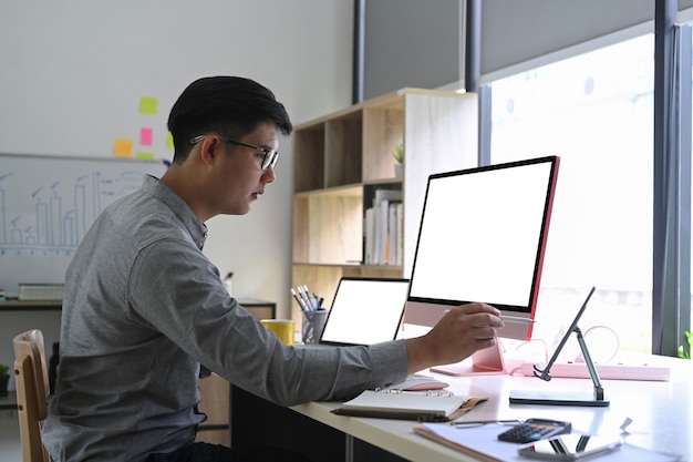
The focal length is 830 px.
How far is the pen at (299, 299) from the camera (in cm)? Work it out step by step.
Opposite edges: (292, 288), (306, 311)
Physical size parallel to the image plane ~ 8.9 cm
Apparent size = sqrt((306 - 292)**2 + (311 - 288)**2) = 27 px
Distance from the camera = focal length * physical size / apparent size = 830 * 8.9 / 27 = 273.6 cm
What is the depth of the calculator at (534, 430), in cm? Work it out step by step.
Opposite edges: (497, 439), (570, 423)
Physical size parallel to the image plane ~ 11.3 cm
Apparent size = sqrt((570 - 497)**2 + (439 - 423)**2) = 75 px
Distance from the camera = focal length * physical size / apparent size = 830 * 11.3 / 75 = 125.1 cm
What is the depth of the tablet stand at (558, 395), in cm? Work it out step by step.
Opposite edges: (509, 401), (609, 401)
Physical size parallel to the image plane ~ 19.7 cm
Apparent size = 609 - 509 = 100 px
Distance from the camera = focal length * physical size / apparent size = 830 * 19.7 / 100 = 163.5 cm
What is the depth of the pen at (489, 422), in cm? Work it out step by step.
Opposite edges: (450, 424), (520, 422)
Physical size parallel to the image plane ~ 11.6 cm
Apparent size = sqrt((520 - 450)**2 + (424 - 422)**2) = 70 px
Distance from the camera = focal length * physical size / apparent size = 830 * 11.6 / 70 = 137.5 cm
